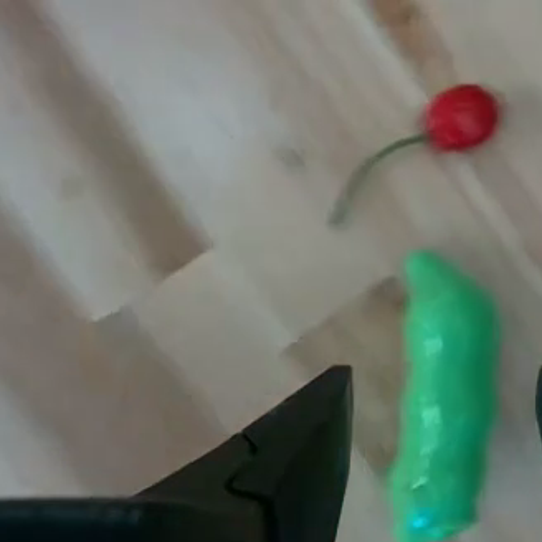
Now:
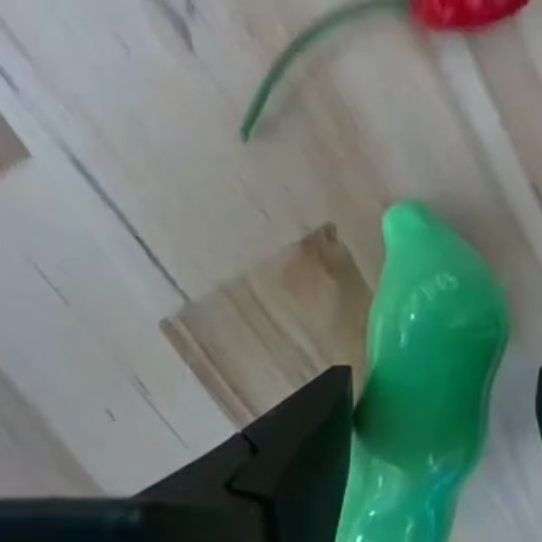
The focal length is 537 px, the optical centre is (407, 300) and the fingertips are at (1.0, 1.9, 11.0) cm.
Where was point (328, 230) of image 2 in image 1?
[389, 281]
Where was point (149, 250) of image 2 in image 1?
[275, 301]
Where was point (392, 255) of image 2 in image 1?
[415, 288]
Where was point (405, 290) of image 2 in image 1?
[426, 312]
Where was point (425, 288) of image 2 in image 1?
[440, 310]
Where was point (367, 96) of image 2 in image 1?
[408, 194]
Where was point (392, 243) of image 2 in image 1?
[413, 280]
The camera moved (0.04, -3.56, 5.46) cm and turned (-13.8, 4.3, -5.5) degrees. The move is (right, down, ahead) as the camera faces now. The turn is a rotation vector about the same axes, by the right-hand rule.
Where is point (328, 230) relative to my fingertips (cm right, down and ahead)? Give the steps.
Match in image 1: (389, 281)
Lens distortion: small
Without the rotation = (389, 281) rotated by (13.8, -4.3, 5.5) degrees = (355, 144)
Shift in y = 144 - 230 = -86 px
Pixels from centre = 144 - 300 = -156 px
Depth = (focal length * move down - pixels from centre * move ahead) / shift = (537 * (-3.56) - (-156) * 5.46) / (-86) = (-1911.72 - (-851.76)) / (-86) = -1059.96 / (-86) = 12.3 cm
Right of the camera = (x - centre x) * depth / focal length = (328 - 407) * 12.3 / 537 = -1.8 cm
Down from the camera = (y - centre y) * depth / focal length = (230 - 300) * 12.3 / 537 = -1.6 cm
Offset = (right, down, depth) - fingertips = (-1.8, -1.6, 12.3) - (1.0, 1.9, 11.0) = (-2.8, -3.5, 1.3) cm
Between the fingers? no
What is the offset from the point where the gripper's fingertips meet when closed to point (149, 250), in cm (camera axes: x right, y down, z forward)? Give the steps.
Match in image 1: (275, 301)
Lens distortion: small
Without the rotation = (275, 301) rotated by (13.8, -4.3, 5.5) degrees = (233, 152)
Shift in y = 152 - 250 = -98 px
Pixels from centre = 152 - 300 = -148 px
Depth = (focal length * move down - pixels from centre * move ahead) / shift = (537 * (-3.56) - (-148) * 5.46) / (-98) = (-1911.72 - (-808.08)) / (-98) = -1103.64 / (-98) = 11.3 cm
Right of the camera = (x - centre x) * depth / focal length = (149 - 407) * 11.3 / 537 = -5.4 cm
Down from the camera = (y - centre y) * depth / focal length = (250 - 300) * 11.3 / 537 = -1.1 cm
Offset = (right, down, depth) - fingertips = (-5.4, -1.1, 11.3) - (1.0, 1.9, 11.0) = (-6.4, -3.0, 0.3) cm
Between the fingers? no
